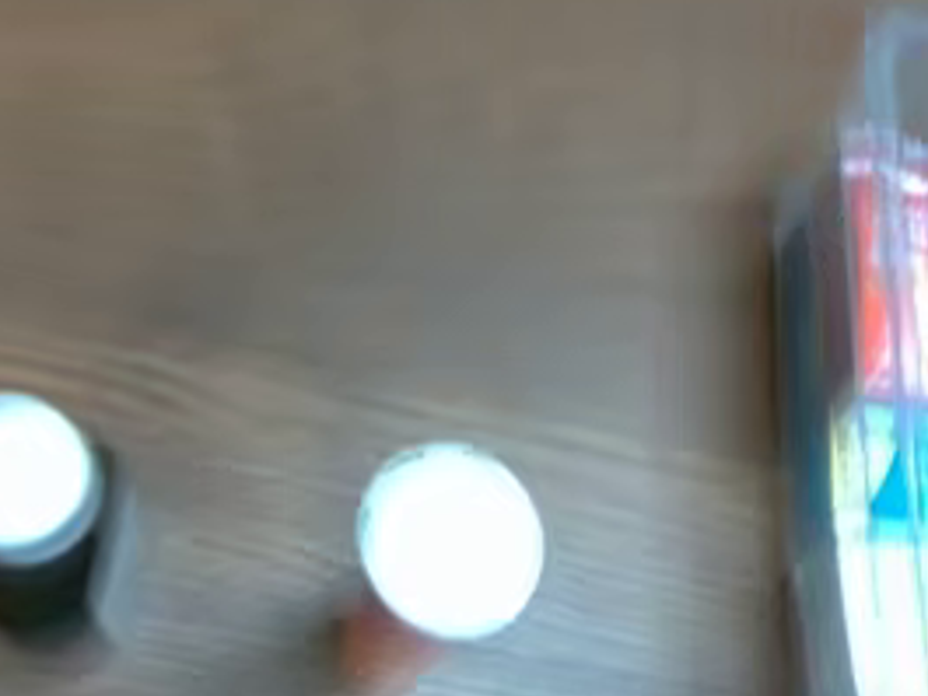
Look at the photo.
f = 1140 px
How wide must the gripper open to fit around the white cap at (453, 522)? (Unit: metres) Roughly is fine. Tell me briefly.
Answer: A grasp on the white cap at (453, 522) requires a jaw opening of about 0.03 m.
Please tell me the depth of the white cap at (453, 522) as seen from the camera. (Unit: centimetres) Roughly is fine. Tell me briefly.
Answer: From the lens, the white cap at (453, 522) is about 22 cm away.
